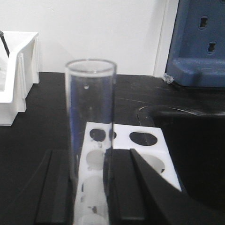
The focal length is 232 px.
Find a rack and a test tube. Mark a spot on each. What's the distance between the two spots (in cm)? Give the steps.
Rack: pixel (121, 129), depth ≈ 25.5 cm
Test tube: pixel (90, 103), depth ≈ 8.7 cm
Difference in the image plane ≈ 4.3 cm
Depth difference = 25.5 - 8.7 = 16.8 cm
Distance = √(difference in the image plane² + depth difference²) = √(4.3² + 16.8²) = 17.3 cm
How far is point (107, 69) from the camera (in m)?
0.085
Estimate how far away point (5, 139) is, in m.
0.350
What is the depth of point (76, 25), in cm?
57.0
